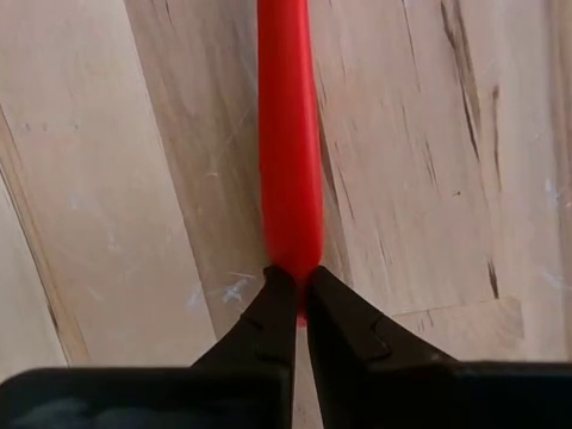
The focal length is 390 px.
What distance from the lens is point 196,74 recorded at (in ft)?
0.31

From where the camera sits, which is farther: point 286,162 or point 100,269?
point 100,269

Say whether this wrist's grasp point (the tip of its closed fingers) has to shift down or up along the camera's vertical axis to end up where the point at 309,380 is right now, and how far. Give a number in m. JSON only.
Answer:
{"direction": "down", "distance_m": 0.031}

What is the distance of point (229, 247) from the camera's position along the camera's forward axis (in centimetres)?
10.6

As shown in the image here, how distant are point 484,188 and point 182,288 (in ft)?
0.28

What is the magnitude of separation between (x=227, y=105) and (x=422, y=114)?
0.05 m

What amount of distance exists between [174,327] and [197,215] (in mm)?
36

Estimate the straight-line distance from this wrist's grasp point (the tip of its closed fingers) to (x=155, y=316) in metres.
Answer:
0.05

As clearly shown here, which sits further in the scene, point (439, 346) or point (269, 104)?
point (439, 346)

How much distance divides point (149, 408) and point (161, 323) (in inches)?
3.32

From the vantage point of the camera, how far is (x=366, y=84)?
0.09 m

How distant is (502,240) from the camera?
10.2 centimetres

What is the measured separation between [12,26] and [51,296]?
76mm

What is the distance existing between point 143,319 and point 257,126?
0.07 meters

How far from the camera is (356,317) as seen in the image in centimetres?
7.4

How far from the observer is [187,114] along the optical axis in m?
0.10

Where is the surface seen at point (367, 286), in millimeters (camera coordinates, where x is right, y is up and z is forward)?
(22, -20, 107)

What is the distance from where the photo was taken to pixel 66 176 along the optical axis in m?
0.10

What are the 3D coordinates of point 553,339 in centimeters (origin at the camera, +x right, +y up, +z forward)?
(7.3, -3.4, 10.8)

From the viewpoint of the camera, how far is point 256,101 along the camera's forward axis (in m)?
0.10

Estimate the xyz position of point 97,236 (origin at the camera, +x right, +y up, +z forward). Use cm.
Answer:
(-5.4, -0.6, 10.8)

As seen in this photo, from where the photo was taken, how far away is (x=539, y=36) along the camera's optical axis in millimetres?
90

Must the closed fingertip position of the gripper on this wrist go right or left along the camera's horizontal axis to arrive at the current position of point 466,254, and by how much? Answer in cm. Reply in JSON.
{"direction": "right", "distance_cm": 4.2}

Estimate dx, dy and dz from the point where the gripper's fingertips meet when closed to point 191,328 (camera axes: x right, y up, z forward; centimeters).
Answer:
(-3.3, -1.5, 0.4)

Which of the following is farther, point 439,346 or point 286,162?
point 439,346
